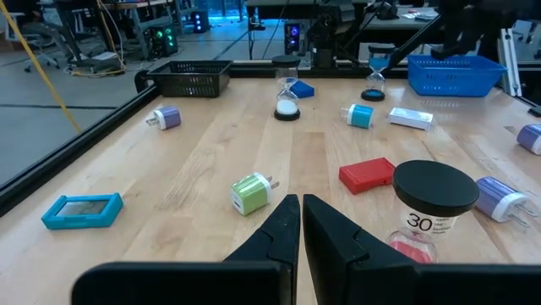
Work out how far left or right the red block at (x=365, y=174) is from the claw.
Right 9.3 cm

